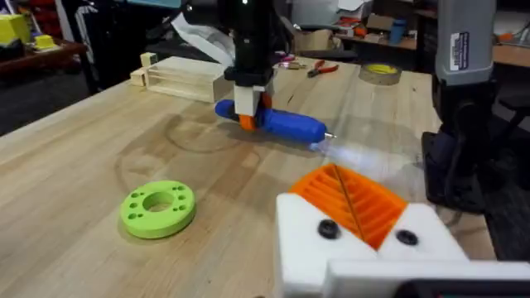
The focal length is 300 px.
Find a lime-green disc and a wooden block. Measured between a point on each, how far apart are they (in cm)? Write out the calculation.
Lime-green disc: at (157, 213), depth: about 35.8 cm
Wooden block: at (185, 78), depth: about 68.9 cm
Difference in the image plane: about 24.8 cm
Depth difference = 68.9 - 35.8 = 33.1 cm
Total distance = sqrt(difference in the image plane^2 + depth difference^2) = sqrt(24.8^2 + 33.1^2) = 41.4 cm
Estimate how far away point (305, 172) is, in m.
0.466
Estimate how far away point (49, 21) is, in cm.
290.7
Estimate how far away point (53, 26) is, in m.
2.949
